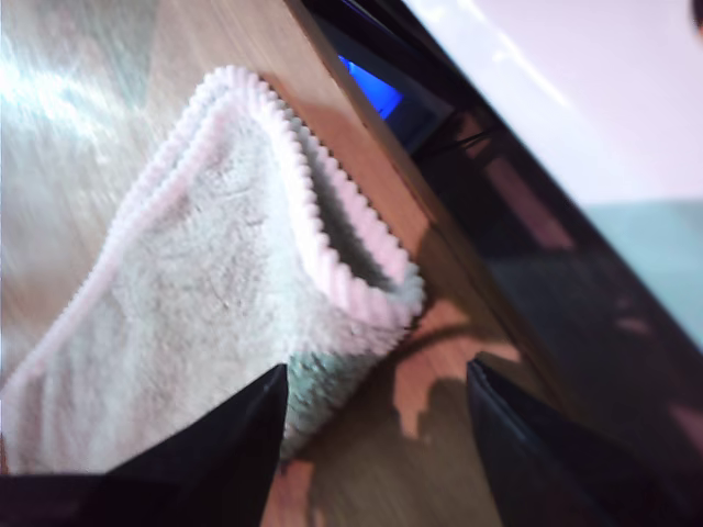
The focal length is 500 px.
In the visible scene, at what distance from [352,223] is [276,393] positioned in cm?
6.1

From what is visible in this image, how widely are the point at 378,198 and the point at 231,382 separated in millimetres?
91

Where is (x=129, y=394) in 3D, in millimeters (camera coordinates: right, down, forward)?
(-107, 58, 232)

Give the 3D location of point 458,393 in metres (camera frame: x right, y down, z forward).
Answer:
(0.029, 0.037, 0.147)

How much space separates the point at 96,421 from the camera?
24.7cm

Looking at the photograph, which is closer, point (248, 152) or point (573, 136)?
point (573, 136)

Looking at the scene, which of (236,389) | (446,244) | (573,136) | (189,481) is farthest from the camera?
(236,389)

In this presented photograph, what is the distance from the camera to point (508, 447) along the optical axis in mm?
102

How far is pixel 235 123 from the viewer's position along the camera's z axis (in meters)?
0.193

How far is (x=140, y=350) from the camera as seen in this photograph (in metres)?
0.227

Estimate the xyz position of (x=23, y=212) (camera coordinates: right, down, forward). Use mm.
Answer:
(-216, -37, 321)

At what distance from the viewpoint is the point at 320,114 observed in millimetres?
179

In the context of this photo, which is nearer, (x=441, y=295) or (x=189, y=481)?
(x=189, y=481)

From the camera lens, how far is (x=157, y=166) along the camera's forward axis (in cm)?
22.3

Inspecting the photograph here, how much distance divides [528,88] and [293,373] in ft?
0.347

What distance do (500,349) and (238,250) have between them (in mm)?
101

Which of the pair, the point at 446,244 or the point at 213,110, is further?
the point at 213,110

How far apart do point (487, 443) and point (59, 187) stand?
0.935ft

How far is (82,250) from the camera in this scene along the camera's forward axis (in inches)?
10.89

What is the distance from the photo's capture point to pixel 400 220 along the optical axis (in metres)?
0.159

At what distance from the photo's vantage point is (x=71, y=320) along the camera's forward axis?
257mm

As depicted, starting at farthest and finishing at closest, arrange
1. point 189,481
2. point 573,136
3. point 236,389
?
point 236,389 → point 573,136 → point 189,481

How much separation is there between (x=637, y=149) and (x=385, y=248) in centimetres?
7.1
